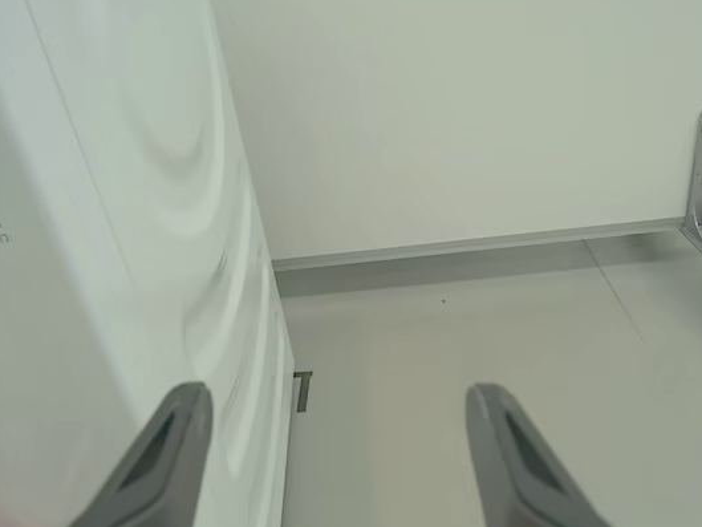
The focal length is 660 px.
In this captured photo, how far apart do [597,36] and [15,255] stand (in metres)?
0.71

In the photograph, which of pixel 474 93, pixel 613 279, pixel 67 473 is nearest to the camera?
pixel 67 473

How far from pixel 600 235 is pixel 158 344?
0.73 metres

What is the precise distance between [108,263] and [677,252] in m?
0.87

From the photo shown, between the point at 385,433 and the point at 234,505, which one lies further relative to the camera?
the point at 385,433

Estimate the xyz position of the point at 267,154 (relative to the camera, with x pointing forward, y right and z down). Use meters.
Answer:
(0.848, -0.105, -0.137)

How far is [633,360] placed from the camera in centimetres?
76.3

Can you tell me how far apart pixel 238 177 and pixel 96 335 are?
343 mm

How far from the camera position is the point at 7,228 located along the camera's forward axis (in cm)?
25.5

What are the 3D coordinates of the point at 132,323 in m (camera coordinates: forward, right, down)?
(0.316, -0.108, 0.030)

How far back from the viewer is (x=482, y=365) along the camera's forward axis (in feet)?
2.60

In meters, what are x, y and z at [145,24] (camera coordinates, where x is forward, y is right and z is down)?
(0.398, -0.122, -0.142)

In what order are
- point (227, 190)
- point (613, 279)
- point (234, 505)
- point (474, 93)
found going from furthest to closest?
point (613, 279), point (474, 93), point (227, 190), point (234, 505)

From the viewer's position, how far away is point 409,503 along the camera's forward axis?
24.29 inches

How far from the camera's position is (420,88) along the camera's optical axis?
0.81 meters

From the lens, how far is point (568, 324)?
0.84m

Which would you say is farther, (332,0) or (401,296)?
(401,296)

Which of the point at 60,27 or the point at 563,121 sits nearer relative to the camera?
the point at 60,27

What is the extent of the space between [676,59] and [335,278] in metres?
0.52

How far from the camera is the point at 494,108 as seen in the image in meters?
0.82

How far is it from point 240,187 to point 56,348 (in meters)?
0.35

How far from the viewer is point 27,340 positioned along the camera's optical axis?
0.28m

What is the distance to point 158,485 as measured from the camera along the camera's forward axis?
78 millimetres
